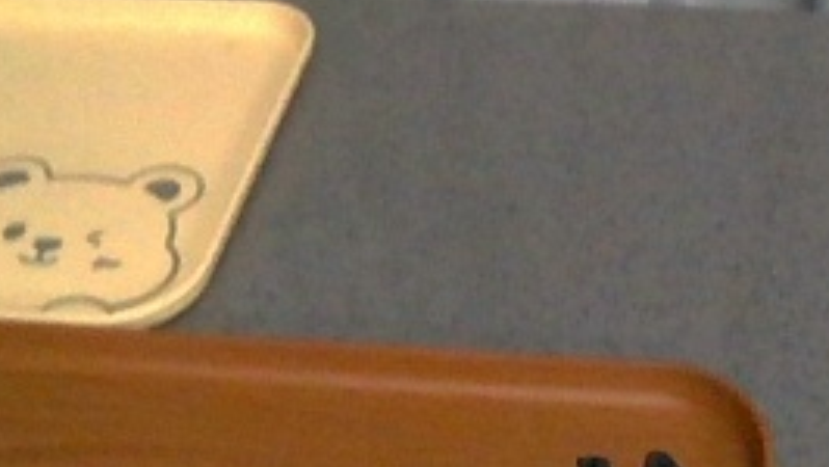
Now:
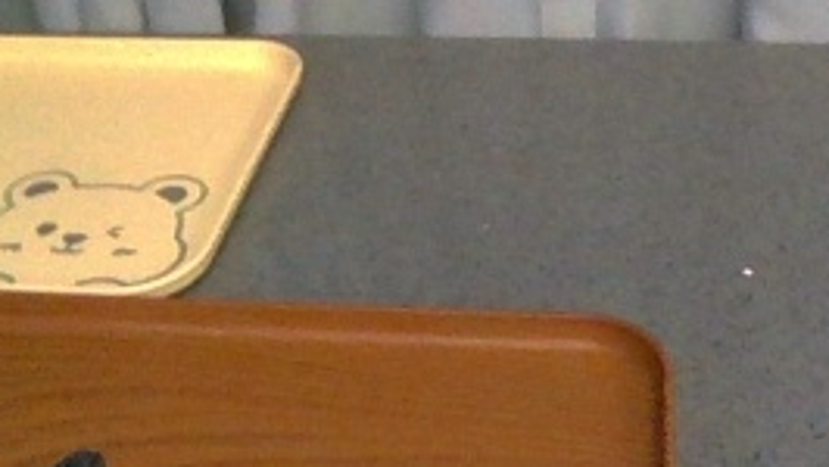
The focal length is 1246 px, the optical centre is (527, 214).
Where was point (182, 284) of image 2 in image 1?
[176, 309]
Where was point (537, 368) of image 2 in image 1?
[604, 429]
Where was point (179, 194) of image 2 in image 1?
[171, 190]
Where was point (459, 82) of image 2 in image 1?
[495, 55]
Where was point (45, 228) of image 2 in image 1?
[12, 231]
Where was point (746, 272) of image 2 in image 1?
out of view
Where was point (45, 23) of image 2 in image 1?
out of view
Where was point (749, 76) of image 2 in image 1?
out of view
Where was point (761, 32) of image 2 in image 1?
out of view
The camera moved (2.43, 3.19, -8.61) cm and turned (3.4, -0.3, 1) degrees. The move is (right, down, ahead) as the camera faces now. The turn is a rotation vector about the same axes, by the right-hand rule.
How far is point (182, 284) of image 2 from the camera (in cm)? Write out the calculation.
In image 1: (176, 309)
Lens distortion: small
With the camera's turn undone = (176, 309) rotated by (-3.4, 0.3, -1) degrees = (183, 390)
Shift in y = 390 − 284 = 106 px
Pixels from centre = 390 − 214 = 176 px
Depth = (focal length × move down − pixels from centre × move ahead) / shift = (1246 × 3.19 − 176 × (-8.61)) / 106 = (3974.74 − (-1515.36)) / 106 = 5490.1 / 106 = 51.8 cm
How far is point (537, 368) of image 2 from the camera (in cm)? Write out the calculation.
In image 1: (604, 429)
Lens distortion: small
With the camera's turn undone = (604, 429) rotated by (-3.4, 0.3, -1) degrees = (616, 505)
Shift in y = 505 − 368 = 137 px
Pixels from centre = 505 − 214 = 291 px
Depth = (focal length × move down − pixels from centre × move ahead) / shift = (1246 × 3.19 − 291 × (-8.61)) / 137 = (3974.74 − (-2505.51)) / 137 = 6480.25 / 137 = 47.3 cm
